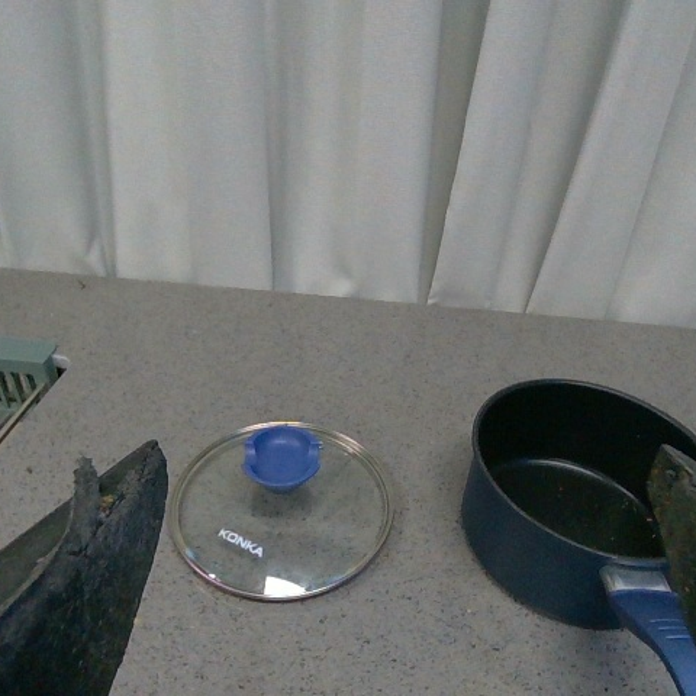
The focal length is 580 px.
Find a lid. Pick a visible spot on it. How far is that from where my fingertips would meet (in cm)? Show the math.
Where the fingertips would meet: at (408, 462), depth: about 10.2 cm
Lid: at (282, 511), depth: about 44.2 cm
Forward = object depth - fingertip depth = 44.2 - 10.2 = 34.0 cm
Right of the fingertips: about -6.2 cm
Down from the fingertips: about 9.9 cm
Distance = sqrt(forward^2 + right^2 + down^2) = sqrt(34.0^2 + (-6.2)^2 + 9.9^2) = 36.0 cm
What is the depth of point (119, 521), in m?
0.080
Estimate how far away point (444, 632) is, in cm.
37.0
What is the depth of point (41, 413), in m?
0.526
